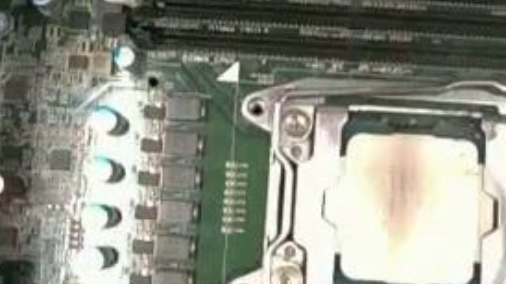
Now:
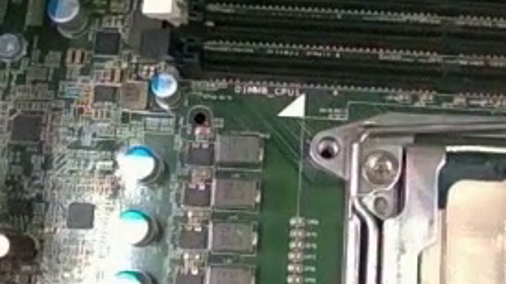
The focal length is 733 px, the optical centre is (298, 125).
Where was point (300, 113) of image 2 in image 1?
[234, 78]
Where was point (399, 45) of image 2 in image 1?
[316, 22]
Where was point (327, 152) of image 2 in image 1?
[257, 109]
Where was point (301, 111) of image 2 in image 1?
[236, 76]
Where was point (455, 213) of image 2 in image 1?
[353, 159]
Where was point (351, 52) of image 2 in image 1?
[277, 28]
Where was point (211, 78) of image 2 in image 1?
[163, 49]
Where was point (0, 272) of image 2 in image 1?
out of view
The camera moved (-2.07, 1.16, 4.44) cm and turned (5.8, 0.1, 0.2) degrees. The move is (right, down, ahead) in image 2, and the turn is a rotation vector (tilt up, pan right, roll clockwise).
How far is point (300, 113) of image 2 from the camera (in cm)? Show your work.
In image 1: (234, 78)
Lens distortion: small
Without the rotation = (234, 78) rotated by (-5.8, -0.1, -0.2) degrees = (233, 153)
Disparity in x = 233 - 300 = -67 px
Pixels from centre = 233 - 298 = -65 px
Depth = (focal length * move right - pixels from centre * move ahead) / disparity = (733 * (-2.07) - (-65) * 4.44) / (-67) = (-1517.31 - (-288.6)) / (-67) = -1228.71 / (-67) = 18.3 cm
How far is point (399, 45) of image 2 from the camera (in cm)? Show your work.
In image 1: (316, 22)
Lens distortion: small
Without the rotation = (316, 22) rotated by (-5.8, -0.1, -0.2) degrees = (314, 97)
Disparity in x = 314 - 399 = -85 px
Pixels from centre = 314 - 298 = 16 px
Depth = (focal length * move right - pixels from centre * move ahead) / disparity = (733 * (-2.07) - 16 * 4.44) / (-85) = (-1517.31 - 71.04) / (-85) = -1588.35 / (-85) = 18.7 cm
